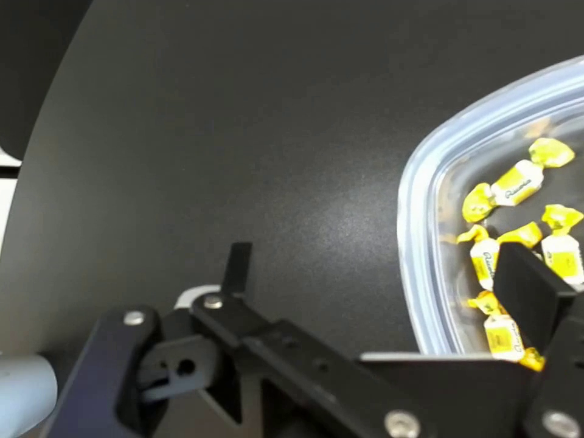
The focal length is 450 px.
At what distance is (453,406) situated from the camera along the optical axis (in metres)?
0.083

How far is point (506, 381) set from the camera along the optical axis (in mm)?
90

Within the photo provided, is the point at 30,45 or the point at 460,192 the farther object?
the point at 30,45

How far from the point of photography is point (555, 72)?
7.48 inches

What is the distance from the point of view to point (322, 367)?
8.5 centimetres

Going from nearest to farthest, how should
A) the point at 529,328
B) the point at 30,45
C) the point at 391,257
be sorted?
the point at 529,328
the point at 391,257
the point at 30,45

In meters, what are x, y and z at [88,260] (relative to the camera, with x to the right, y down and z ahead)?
(-0.190, 0.038, 0.419)

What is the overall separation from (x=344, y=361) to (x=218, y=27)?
0.312 m

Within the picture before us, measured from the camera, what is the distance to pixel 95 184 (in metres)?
0.411

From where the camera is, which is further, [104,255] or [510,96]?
[104,255]

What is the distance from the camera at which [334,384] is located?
7.9 centimetres

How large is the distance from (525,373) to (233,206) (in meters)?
0.263

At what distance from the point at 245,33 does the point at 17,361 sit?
1.186 ft

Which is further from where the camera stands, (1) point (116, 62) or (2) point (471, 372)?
(1) point (116, 62)

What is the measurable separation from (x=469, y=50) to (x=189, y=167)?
0.708 feet

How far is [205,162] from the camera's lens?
0.347 metres

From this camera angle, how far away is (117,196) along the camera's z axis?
1.304ft

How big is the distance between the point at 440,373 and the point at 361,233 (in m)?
0.194

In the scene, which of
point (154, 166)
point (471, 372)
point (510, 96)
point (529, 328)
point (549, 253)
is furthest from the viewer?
point (154, 166)

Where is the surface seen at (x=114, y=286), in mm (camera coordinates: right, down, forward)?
(-159, 61, 401)

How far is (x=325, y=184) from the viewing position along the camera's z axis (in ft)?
0.972

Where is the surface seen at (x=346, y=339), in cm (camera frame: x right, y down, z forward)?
(3.5, 7.8, 28.9)

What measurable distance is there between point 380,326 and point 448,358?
18.5cm
